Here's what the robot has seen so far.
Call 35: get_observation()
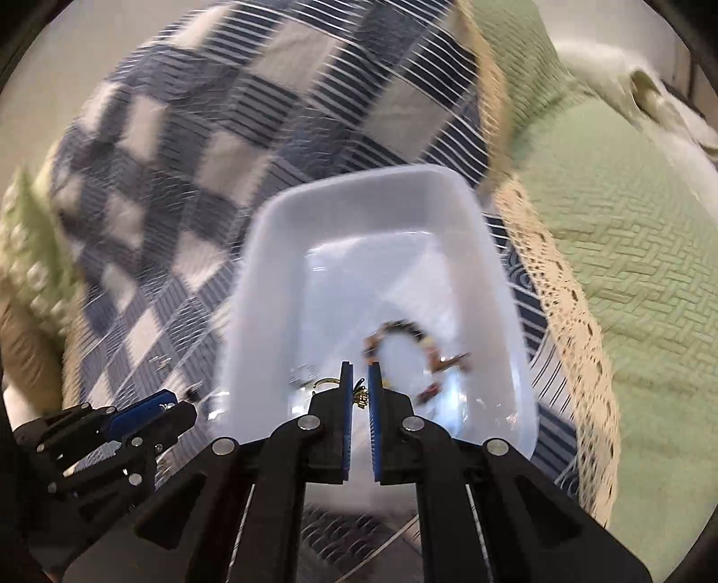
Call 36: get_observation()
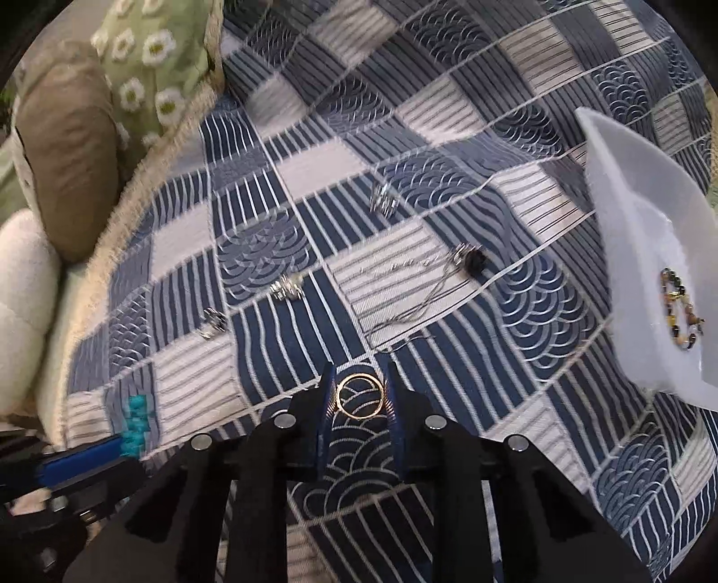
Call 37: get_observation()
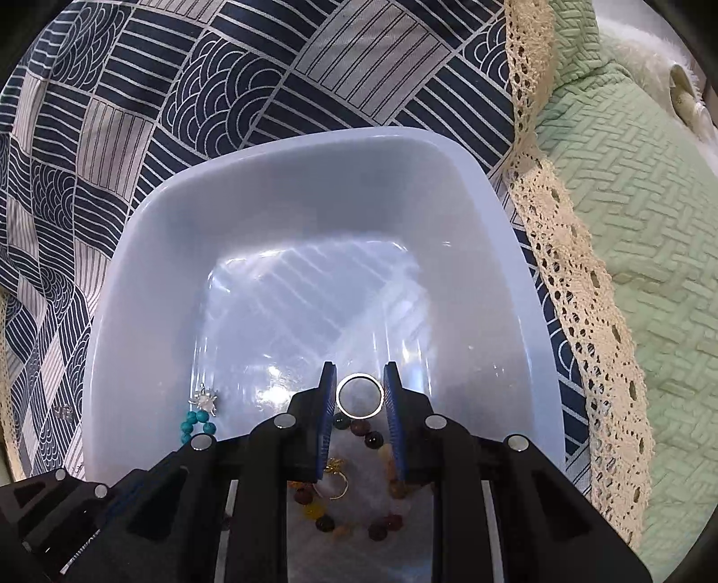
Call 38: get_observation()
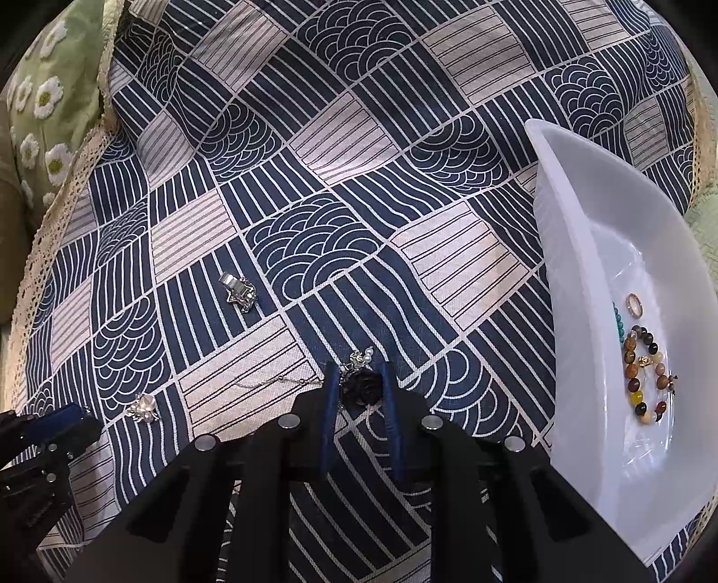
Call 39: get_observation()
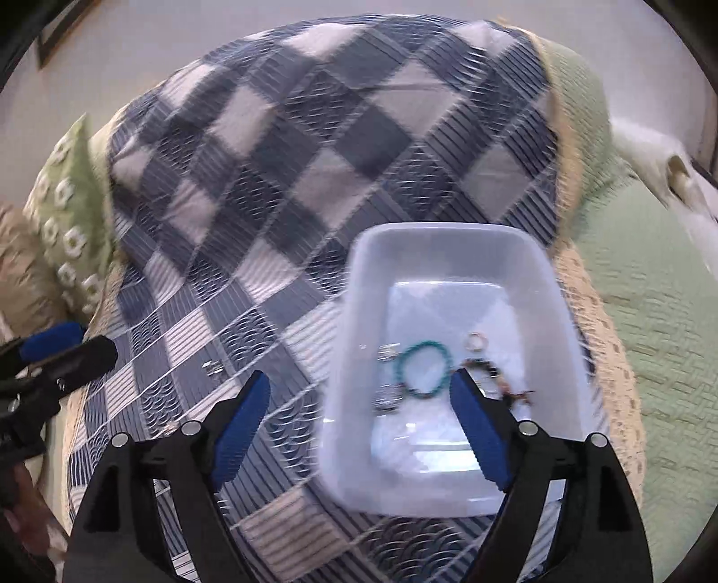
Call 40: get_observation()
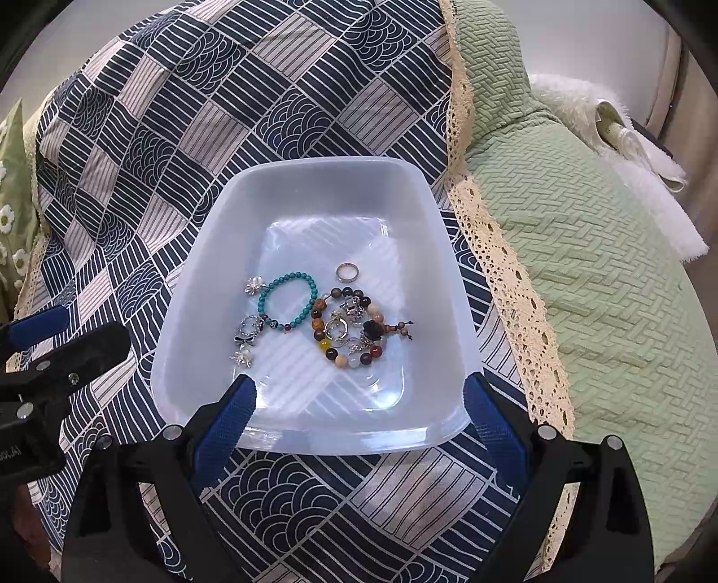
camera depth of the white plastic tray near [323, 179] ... 28.9 cm.
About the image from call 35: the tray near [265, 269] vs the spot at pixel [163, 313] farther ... The spot at pixel [163, 313].
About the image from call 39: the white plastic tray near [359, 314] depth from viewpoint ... 24.7 cm.
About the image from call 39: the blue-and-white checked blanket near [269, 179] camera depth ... 30.4 cm.
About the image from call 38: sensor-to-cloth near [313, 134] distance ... 21.0 cm.
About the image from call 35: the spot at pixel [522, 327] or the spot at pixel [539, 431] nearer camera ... The spot at pixel [539, 431].
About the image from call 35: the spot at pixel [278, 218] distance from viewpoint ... 27.6 cm.
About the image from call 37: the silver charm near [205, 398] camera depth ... 14.7 cm.
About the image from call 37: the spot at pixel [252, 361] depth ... 15.6 cm.
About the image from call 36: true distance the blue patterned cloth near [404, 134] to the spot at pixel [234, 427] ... 29.4 cm.
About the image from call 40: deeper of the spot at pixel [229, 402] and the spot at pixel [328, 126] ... The spot at pixel [328, 126].
